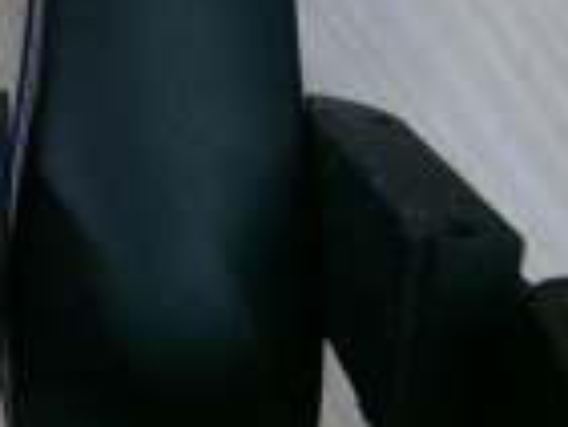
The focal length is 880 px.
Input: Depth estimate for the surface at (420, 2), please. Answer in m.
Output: About 0.20 m
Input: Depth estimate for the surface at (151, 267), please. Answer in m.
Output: About 0.08 m
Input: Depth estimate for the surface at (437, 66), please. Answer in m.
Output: About 0.20 m
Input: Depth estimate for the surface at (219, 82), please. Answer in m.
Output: About 0.09 m
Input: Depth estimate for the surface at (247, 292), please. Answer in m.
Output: About 0.09 m
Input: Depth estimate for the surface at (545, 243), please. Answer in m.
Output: About 0.21 m
